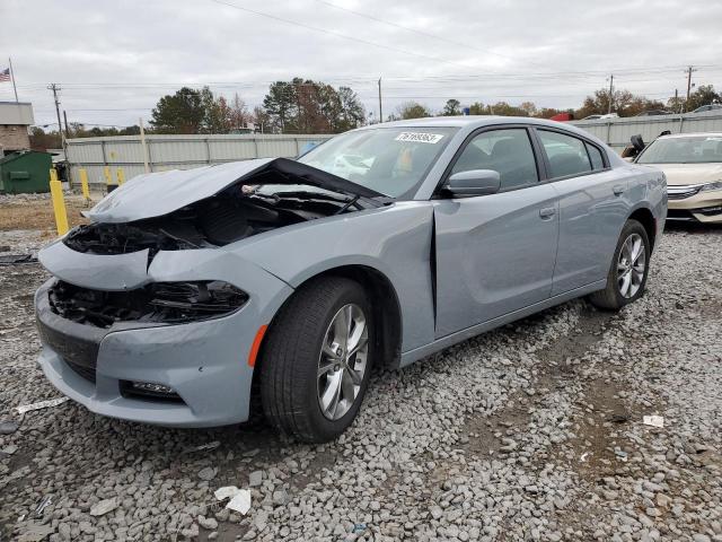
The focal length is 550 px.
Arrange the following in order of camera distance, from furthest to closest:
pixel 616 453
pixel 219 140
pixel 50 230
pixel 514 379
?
1. pixel 219 140
2. pixel 50 230
3. pixel 514 379
4. pixel 616 453

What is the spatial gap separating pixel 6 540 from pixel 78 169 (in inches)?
1134

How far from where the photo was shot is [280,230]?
2.42 metres

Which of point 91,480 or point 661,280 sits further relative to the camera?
point 661,280

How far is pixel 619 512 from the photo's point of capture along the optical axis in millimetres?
2148

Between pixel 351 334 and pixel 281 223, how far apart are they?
68cm

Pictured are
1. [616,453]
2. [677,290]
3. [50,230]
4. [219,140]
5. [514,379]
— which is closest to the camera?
[616,453]

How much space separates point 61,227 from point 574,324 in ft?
24.5

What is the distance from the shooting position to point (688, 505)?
2.19 metres

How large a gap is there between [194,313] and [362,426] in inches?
42.9

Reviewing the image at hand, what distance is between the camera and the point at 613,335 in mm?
4070

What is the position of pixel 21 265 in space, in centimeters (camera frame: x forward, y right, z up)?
(677, -420, 6)

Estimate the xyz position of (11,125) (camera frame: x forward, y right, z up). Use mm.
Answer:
(38406, -24555, 10195)

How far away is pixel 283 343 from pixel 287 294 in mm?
214

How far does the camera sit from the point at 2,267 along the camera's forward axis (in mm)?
6688

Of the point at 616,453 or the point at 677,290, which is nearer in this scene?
the point at 616,453

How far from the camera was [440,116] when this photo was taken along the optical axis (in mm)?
4000

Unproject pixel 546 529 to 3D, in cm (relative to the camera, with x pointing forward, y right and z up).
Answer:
(206, 70, -97)

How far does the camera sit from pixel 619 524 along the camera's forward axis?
208 centimetres

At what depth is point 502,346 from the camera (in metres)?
3.84

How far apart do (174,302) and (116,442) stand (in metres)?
0.93

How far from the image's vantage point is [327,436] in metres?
2.52
